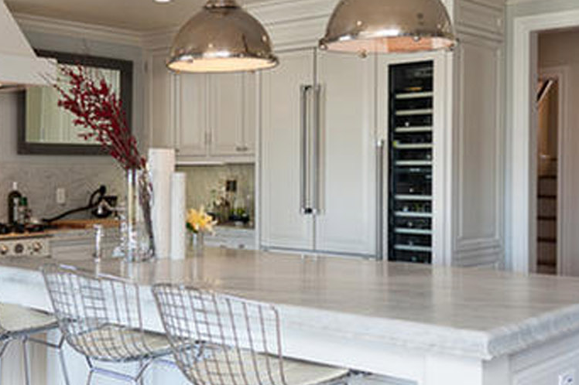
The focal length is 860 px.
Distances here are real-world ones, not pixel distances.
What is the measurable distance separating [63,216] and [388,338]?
175 inches

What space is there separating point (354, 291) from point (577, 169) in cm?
441

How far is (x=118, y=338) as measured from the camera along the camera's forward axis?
9.97 ft

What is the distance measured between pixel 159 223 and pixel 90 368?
744 mm

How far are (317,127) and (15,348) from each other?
2.50m

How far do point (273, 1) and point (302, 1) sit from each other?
0.68ft

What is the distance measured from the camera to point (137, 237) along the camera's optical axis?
356 centimetres

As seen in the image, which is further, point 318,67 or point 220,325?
point 318,67

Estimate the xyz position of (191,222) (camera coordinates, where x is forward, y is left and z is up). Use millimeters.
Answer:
(3716, 425, -129)

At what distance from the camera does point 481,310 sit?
8.03ft

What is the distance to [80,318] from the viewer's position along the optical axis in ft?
9.82

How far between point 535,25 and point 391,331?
3423 mm

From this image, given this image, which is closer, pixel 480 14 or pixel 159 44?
pixel 480 14

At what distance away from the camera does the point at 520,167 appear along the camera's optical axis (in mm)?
5259

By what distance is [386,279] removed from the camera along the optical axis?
3096 mm

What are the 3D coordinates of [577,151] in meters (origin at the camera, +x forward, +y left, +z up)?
(6.72, -2.16, 0.31)

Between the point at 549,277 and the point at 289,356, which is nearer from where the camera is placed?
the point at 289,356

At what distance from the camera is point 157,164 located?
12.1 feet

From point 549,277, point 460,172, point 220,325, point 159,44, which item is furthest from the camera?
point 159,44

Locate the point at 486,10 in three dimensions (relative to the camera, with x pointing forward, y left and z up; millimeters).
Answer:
(5087, -1130, 1053)

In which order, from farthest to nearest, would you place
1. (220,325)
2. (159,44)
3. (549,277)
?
(159,44)
(549,277)
(220,325)

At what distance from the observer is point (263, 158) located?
227 inches

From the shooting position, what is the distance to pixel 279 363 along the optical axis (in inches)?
102
